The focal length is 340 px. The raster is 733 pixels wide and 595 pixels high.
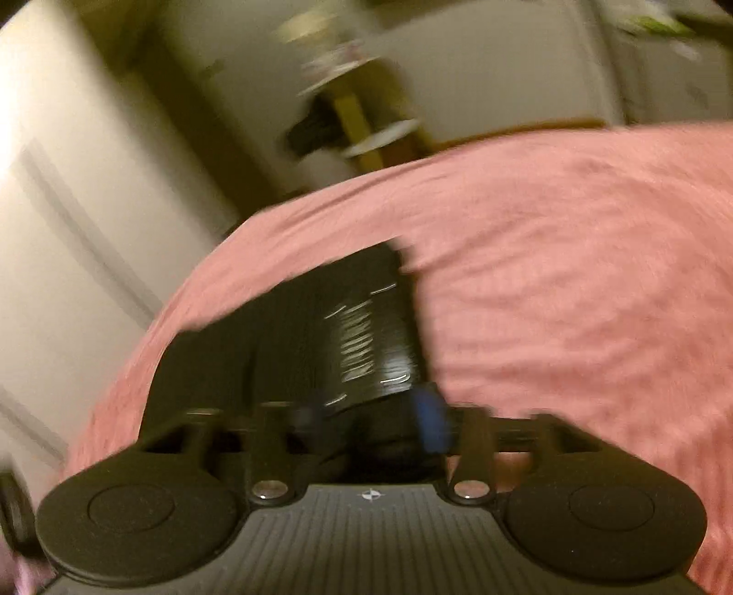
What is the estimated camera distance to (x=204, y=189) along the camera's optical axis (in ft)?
8.379

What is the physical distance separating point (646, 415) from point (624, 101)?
1432mm

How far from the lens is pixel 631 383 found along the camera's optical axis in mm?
144

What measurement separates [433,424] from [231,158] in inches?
110.51

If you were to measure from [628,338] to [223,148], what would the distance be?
2826mm

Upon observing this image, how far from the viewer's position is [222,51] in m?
1.674

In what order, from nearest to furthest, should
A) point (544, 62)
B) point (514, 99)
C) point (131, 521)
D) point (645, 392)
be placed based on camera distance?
point (131, 521), point (645, 392), point (544, 62), point (514, 99)

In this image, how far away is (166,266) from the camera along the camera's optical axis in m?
1.264

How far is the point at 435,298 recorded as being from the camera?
0.274 meters

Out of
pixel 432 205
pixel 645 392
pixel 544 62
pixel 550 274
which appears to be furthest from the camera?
pixel 544 62

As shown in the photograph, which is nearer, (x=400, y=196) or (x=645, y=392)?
(x=645, y=392)

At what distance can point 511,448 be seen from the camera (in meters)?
0.077

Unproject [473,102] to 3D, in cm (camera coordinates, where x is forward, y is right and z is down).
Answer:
(143.6, 51.0, -106.0)

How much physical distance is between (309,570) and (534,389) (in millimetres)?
173

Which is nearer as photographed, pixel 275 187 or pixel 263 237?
pixel 263 237

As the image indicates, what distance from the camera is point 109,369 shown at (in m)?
1.067

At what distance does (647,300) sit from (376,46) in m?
1.846

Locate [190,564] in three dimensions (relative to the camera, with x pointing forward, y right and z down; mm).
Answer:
(35, -27, 38)

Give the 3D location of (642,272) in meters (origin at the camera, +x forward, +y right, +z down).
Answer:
(0.181, 0.187, -0.027)

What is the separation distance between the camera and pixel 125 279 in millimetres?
1122

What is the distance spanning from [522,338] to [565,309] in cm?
3.7

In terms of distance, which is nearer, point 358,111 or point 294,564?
point 294,564

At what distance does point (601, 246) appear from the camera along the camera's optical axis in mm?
214
